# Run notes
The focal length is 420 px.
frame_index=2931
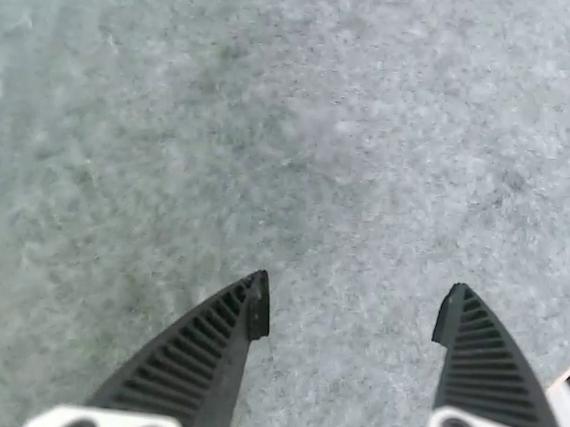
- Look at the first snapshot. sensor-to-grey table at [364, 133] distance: 8 in.
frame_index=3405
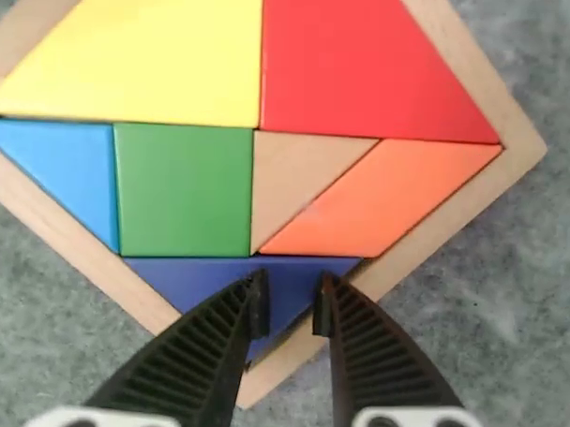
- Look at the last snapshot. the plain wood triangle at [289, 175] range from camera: 4 in.
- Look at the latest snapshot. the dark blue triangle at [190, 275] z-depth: 5 in.
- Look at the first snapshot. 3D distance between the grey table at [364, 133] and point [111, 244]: 5 in.
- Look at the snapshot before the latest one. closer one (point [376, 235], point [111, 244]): Point [111, 244].
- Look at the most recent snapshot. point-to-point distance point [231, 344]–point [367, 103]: 3 in.
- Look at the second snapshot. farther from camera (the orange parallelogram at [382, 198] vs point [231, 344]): The orange parallelogram at [382, 198].
